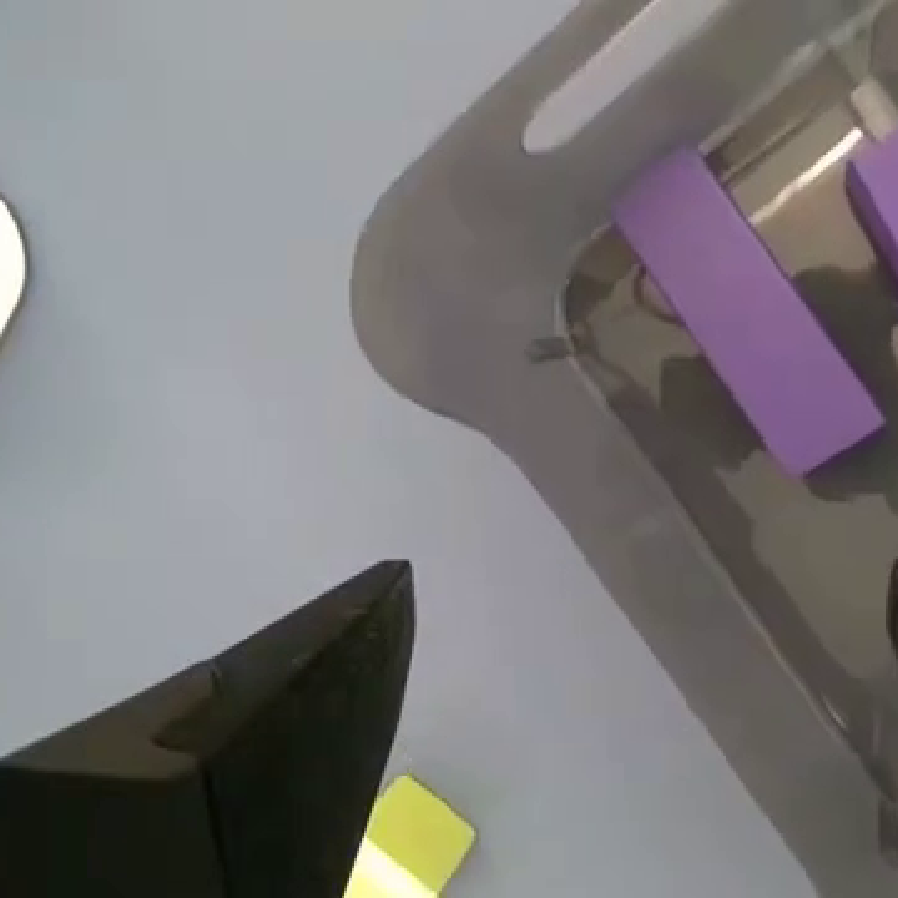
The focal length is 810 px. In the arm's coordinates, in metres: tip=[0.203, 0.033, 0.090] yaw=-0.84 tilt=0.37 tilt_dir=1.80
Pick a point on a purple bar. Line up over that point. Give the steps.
Purple bar: at (774, 357)
Where the gripper would land: (742, 457)
Error right in the picture ≈ 0.008 m
Error up in the picture ≈ 0.027 m
Picture right, in the arm's axes = (cos(yaw), sin(yaw)) = (cos(-0.84), sin(-0.84)) = (0.667, -0.745)
Picture up, in the arm's axes = (-sin(yaw), cos(yaw)) = (0.745, 0.667)
Move = error right × picture right + error up × picture up = 0.008 × (0.667, -0.745) + 0.027 × (0.745, 0.667) = (0.025, 0.012) m
Goal = tip + move = (0.203, 0.033) + (0.025, 0.012) = (0.228, 0.045) m
Distance to move = √(0.025² + 0.012²) = 0.028 m
Lined up before the move (within 0.02 m)? 0.028 ≥ 0.02, so no
